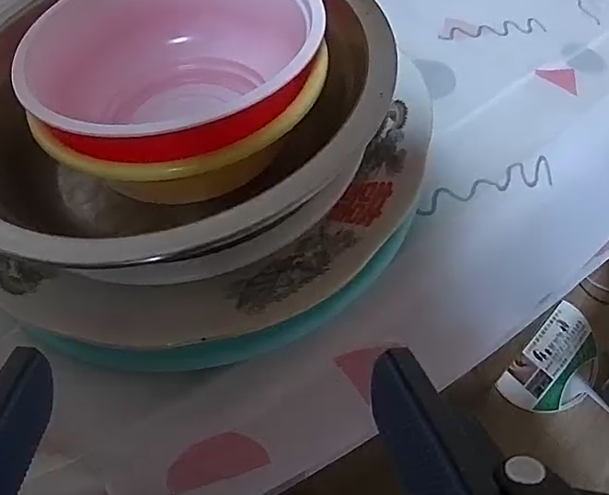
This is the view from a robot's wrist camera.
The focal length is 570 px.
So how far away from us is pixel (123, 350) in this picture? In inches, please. Around 6.5 inches.
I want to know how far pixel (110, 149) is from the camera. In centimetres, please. Looks like 14.5 centimetres.
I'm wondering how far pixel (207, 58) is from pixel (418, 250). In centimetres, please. ~10.8 centimetres
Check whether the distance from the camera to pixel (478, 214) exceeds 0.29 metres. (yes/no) no
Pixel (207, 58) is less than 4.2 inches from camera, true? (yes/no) no
